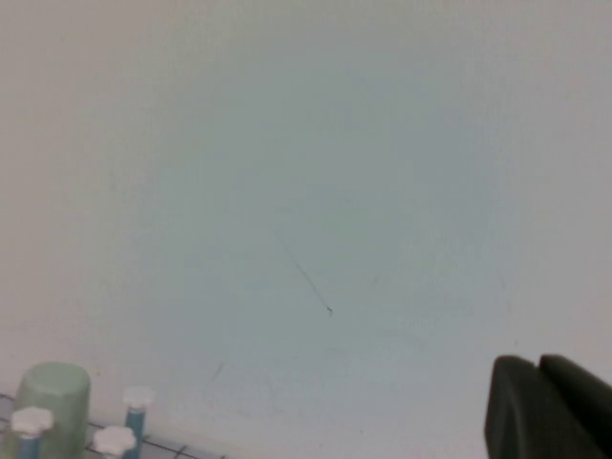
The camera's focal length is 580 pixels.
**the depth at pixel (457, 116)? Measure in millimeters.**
507

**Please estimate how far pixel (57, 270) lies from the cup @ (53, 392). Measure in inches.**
7.8

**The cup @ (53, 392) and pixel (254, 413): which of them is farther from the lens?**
pixel (254, 413)

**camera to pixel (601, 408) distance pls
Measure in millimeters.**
91

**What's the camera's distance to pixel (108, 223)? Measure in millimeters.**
616

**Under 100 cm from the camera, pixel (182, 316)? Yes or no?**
Yes

